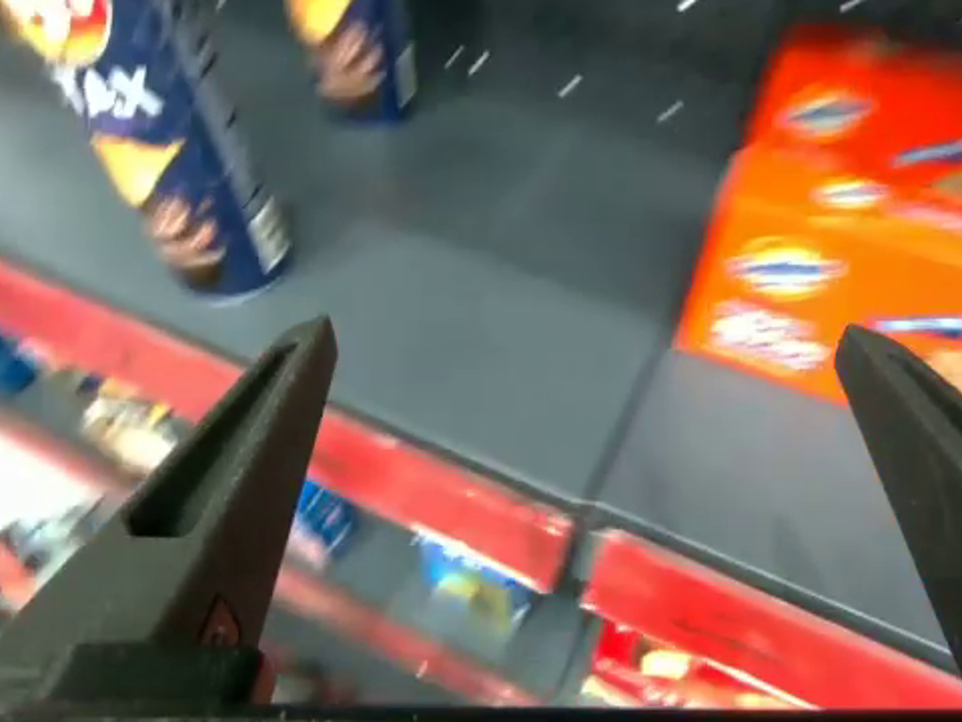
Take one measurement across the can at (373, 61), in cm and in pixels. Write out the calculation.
Actual span ≈ 6.3 cm
Opposite edges: (309, 61), (413, 61)
Span in pixels = 413 − 309 = 104 px
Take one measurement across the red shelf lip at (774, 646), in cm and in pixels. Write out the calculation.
Actual span ≈ 2.8 cm
Opposite edges: (761, 678), (792, 606)
Span in pixels = √((792 − 761)² + (678 − 606)²) = 78 px
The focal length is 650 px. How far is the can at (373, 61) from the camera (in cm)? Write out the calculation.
Distance = focal length × actual span / span in pixels = 650 × 6.3 / 104 = 39.4 cm
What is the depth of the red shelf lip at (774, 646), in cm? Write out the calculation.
Distance = focal length × actual span / span in pixels = 650 × 2.8 / 78 = 23.3 cm
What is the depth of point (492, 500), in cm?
26.8
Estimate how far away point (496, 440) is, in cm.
28.2
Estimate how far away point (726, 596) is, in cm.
24.7
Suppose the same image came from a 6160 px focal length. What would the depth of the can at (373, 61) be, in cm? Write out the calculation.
Distance = focal length × actual span / span in pixels = 6160 × 6.3 / 104 = 373.2 cm
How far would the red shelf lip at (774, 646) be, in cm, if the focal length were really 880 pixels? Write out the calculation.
Distance = focal length × actual span / span in pixels = 880 × 2.8 / 78 = 31.6 cm
